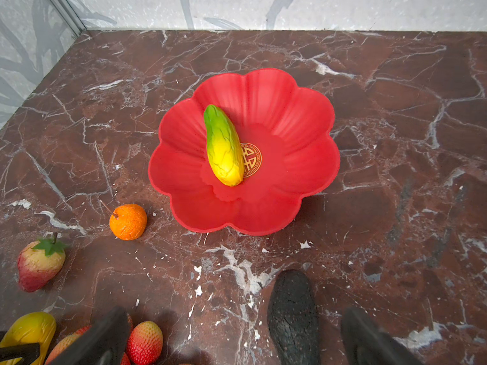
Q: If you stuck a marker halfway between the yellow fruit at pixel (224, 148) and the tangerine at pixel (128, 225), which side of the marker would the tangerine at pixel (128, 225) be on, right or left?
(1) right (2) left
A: 2
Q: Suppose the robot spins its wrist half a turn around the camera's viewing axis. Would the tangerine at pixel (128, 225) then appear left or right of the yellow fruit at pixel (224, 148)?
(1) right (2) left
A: 1
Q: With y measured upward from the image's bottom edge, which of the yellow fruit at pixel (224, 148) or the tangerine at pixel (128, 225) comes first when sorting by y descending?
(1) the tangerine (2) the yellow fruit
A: 2
